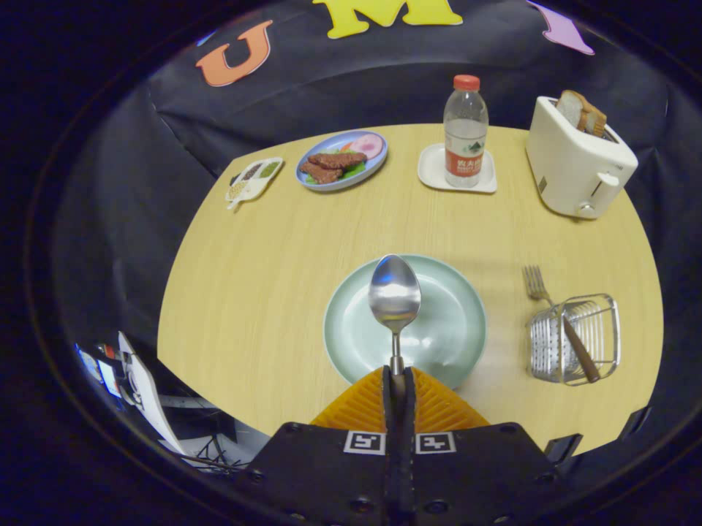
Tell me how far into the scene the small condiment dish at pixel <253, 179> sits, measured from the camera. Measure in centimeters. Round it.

54

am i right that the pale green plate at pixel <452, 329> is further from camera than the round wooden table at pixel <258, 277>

No

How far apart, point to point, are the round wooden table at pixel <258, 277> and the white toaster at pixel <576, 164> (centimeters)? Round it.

54

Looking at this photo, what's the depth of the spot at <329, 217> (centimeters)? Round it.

41

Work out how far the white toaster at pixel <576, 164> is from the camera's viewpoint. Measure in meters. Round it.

0.16

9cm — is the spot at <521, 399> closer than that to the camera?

No

